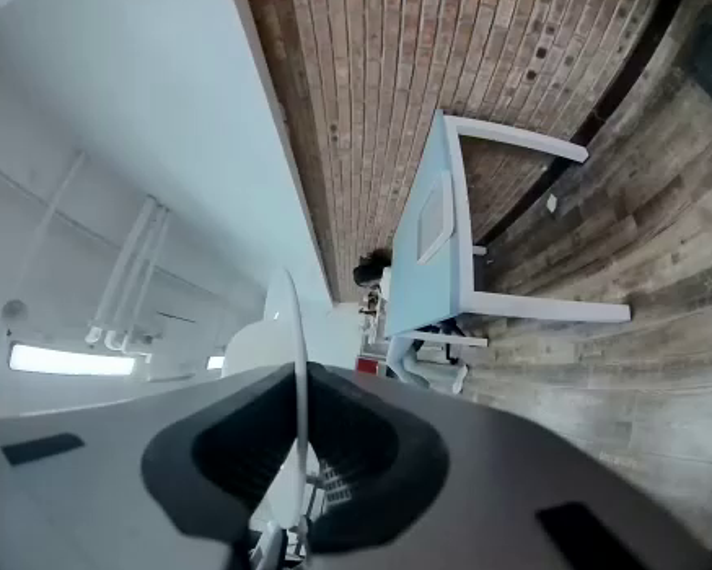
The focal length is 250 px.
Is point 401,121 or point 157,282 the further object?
point 157,282

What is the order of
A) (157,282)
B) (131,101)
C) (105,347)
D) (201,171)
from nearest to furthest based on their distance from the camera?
(131,101) → (201,171) → (105,347) → (157,282)

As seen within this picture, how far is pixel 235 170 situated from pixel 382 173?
0.857m

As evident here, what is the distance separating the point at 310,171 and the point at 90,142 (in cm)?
157.3

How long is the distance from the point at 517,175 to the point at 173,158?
198.4cm

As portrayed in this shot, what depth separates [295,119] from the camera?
0.996 m

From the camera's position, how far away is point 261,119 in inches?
33.34

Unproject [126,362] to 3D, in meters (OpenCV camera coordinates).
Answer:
(-2.036, 0.812, 1.655)

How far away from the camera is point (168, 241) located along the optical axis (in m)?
2.204

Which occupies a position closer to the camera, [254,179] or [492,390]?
[254,179]

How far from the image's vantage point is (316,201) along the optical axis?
5.551 feet

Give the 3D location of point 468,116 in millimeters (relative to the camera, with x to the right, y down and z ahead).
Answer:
(513, -690, 890)

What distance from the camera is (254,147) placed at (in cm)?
101.0

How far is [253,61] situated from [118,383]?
109.72 inches

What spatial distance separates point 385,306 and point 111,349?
254.3cm

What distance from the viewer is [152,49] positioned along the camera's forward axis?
45.3 cm

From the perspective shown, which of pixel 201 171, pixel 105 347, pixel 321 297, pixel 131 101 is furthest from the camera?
pixel 321 297

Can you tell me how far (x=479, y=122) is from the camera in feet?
2.857

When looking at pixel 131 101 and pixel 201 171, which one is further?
pixel 201 171

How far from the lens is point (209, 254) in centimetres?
295.0

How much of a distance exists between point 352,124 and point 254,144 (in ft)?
1.594

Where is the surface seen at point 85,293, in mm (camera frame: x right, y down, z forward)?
(-2259, 183, 1353)

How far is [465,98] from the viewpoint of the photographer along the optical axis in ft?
2.655
